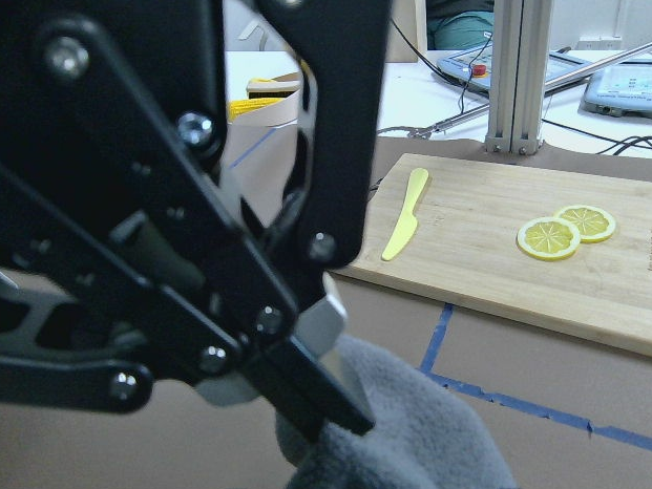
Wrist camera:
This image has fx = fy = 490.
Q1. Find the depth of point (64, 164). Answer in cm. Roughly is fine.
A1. 9 cm

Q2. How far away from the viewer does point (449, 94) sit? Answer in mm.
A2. 1071 mm

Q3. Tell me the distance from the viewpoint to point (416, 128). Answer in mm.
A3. 954 mm

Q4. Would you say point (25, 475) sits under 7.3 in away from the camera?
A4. no

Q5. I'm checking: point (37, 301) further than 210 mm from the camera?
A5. no

